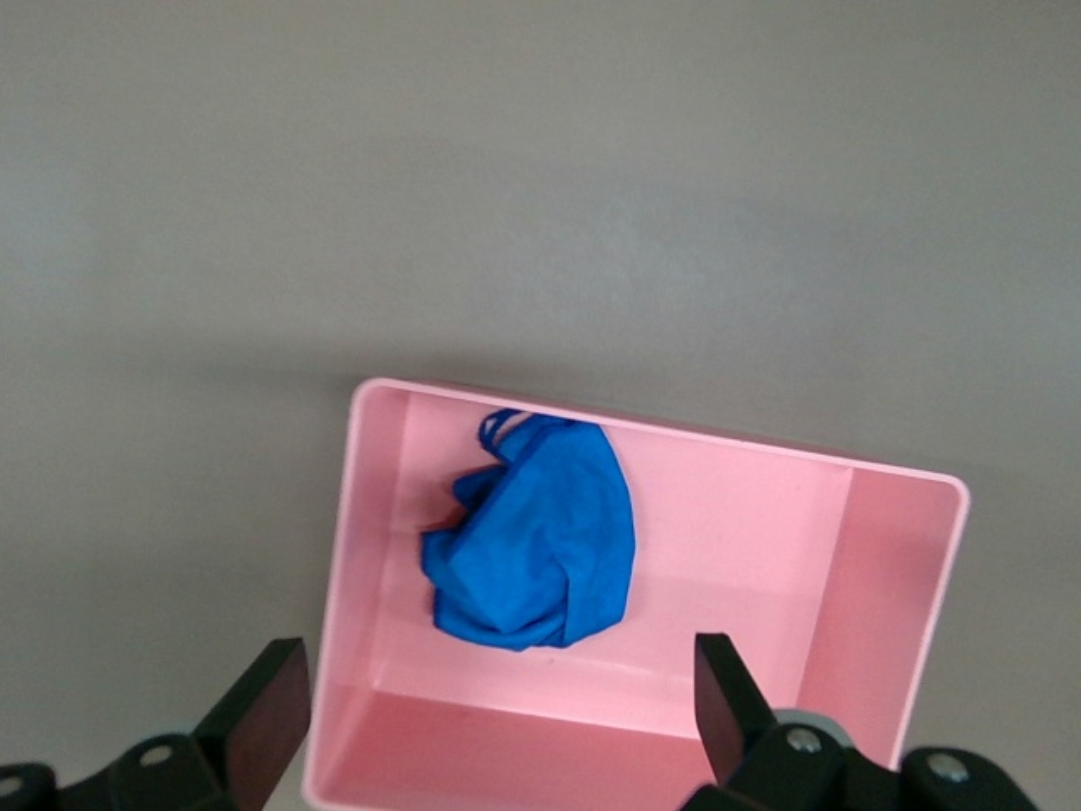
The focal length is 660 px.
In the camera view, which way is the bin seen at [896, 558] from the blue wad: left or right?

right

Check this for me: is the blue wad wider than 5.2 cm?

yes

